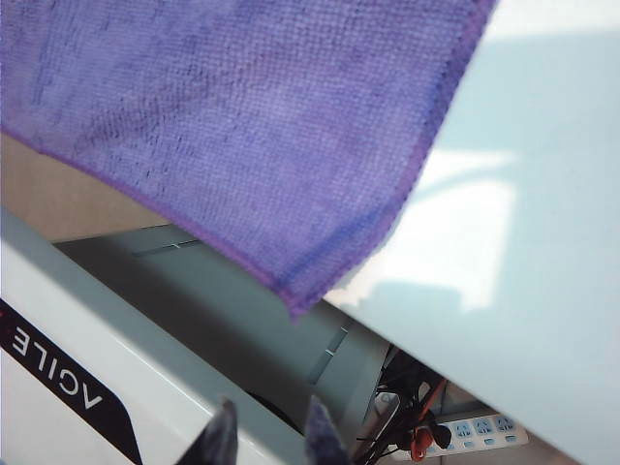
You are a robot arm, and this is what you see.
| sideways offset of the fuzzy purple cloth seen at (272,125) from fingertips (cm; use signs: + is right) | -0.7 |
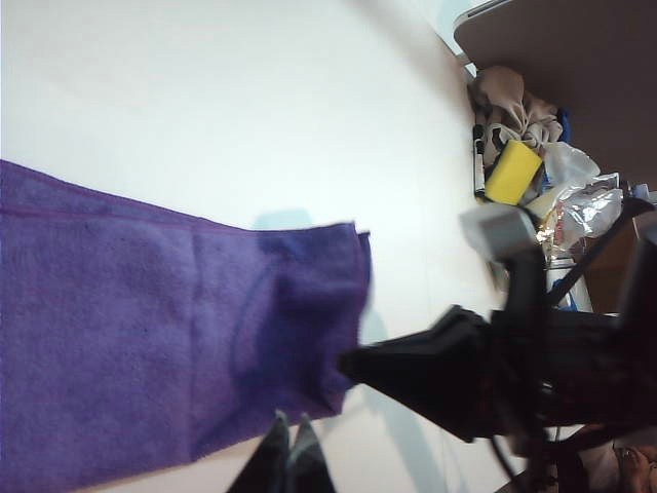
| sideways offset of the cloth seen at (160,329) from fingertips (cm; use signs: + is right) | -9.2 |
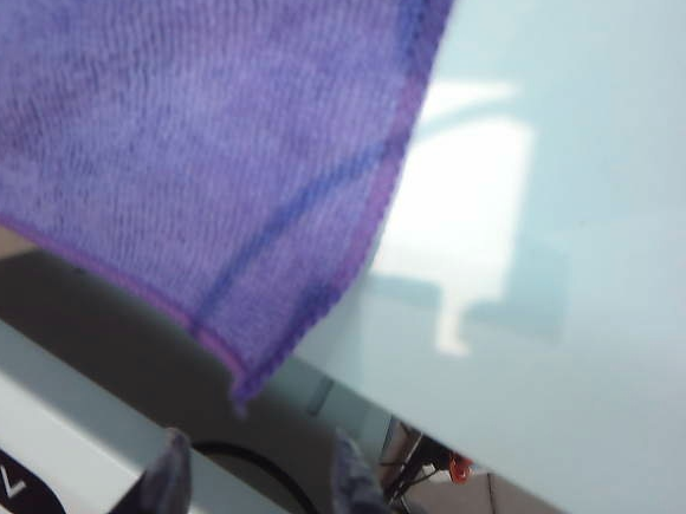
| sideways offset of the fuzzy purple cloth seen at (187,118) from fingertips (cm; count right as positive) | -2.2 |
